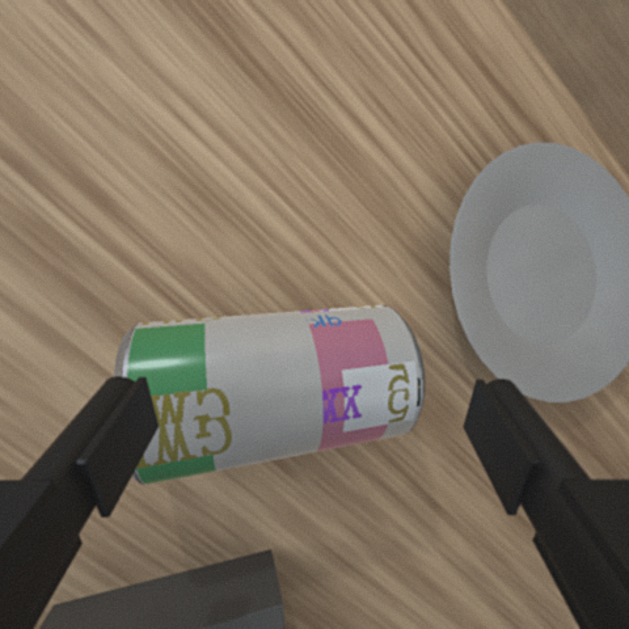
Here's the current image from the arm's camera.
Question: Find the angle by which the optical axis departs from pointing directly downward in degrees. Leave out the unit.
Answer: 15

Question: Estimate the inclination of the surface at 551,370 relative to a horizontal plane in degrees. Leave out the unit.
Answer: 17

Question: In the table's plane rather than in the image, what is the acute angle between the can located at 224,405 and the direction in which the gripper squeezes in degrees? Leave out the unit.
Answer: 5

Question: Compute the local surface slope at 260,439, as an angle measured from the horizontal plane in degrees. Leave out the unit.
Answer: 28

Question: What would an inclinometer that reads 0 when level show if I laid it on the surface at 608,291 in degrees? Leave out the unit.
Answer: 24

